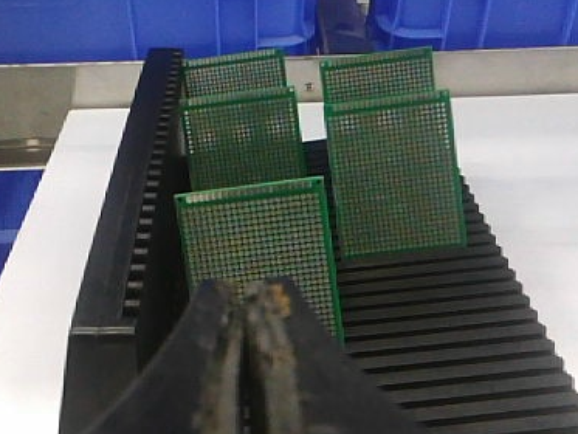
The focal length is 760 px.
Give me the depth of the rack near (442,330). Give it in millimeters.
323 millimeters.
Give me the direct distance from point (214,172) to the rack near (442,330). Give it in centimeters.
13.8 centimeters.
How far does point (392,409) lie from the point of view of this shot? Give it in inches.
3.3 inches.
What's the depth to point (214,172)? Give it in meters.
0.387 meters.
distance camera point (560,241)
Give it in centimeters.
43.6 centimeters.
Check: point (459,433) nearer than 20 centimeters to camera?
No.
